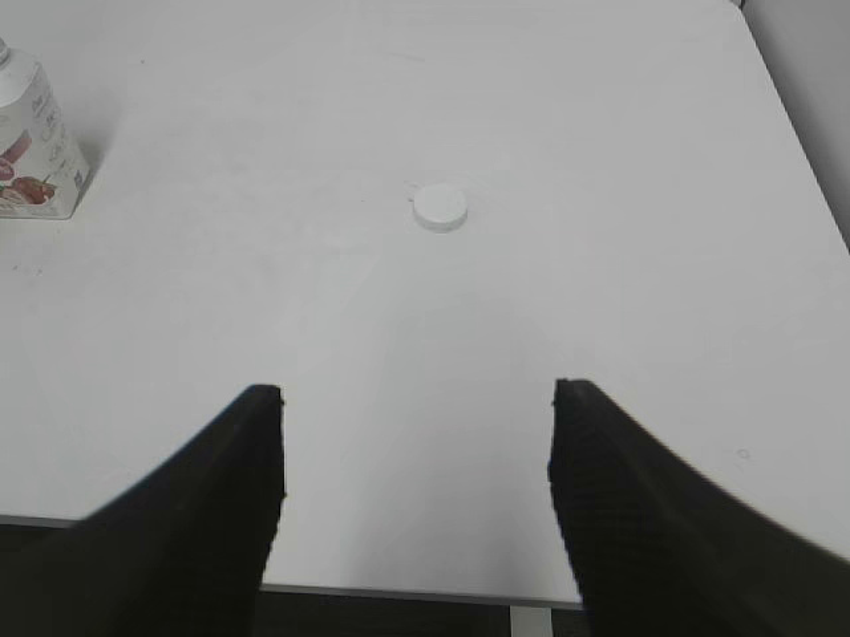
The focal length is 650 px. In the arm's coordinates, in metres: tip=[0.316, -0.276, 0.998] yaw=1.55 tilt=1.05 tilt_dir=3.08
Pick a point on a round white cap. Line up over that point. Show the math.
Round white cap: pixel (441, 202)
Spot straight below the gripper: (385, 635)
Error right in the picture ≈ 0.035 m
Error up in the picture ≈ 0.279 m
Picture right, in the arm's axes = (cos(yaw), sin(yaw)) = (cos(1.55), sin(1.55)) = (0.021, 1.000)
Picture up, in the arm's axes = (-sin(yaw), cos(yaw)) = (-1.000, 0.021)
Move = error right * picture right + error up * picture up = 0.035 * (0.021, 1.000) + 0.279 * (-1.000, 0.021) = (-0.278, 0.041) m
New position = tip + move = (0.316, -0.276) + (-0.278, 0.041) = (0.038, -0.235) m
Distance to move = sqrt((-0.278)^2 + 0.041^2) = 0.281 m
Lined up already (within 0.02 m)? 0.281 >= 0.02, so no
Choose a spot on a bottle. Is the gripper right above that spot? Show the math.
Bottle: pixel (43, 165)
Spot straight below the gripper: (385, 635)
Error right in the picture ≈ -0.219 m
Error up in the picture ≈ 0.261 m
Picture right, in the arm's axes = (cos(yaw), sin(yaw)) = (cos(1.55), sin(1.55)) = (0.021, 1.000)
Picture up, in the arm's axes = (-sin(yaw), cos(yaw)) = (-1.000, 0.021)
Move = error right * picture right + error up * picture up = -0.219 * (0.021, 1.000) + 0.261 * (-1.000, 0.021) = (-0.266, -0.214) m
New position = tip + move = (0.316, -0.276) + (-0.266, -0.214) = (0.050, -0.490) m
Distance to move = sqrt((-0.266)^2 + (-0.214)^2) = 0.341 m
Lined up (within 0.02 m)? 0.341 >= 0.02, so no
